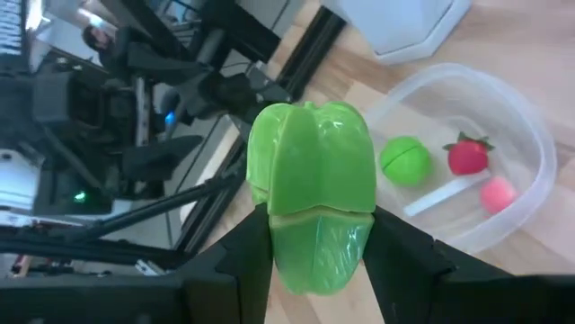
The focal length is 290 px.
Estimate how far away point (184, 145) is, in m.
0.29
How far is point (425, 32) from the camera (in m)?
0.33
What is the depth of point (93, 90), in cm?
28.9
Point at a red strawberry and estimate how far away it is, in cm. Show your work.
Position in the image: (468, 158)
Opposite edges: (465, 134), (475, 173)
Apparent span = √((475 − 465)² + (173 − 134)²) = 40 px
Real span ≈ 3.7 cm
Distance = focal length × real span ÷ apparent span = 290 × 3.7 ÷ 40 = 26.8 cm
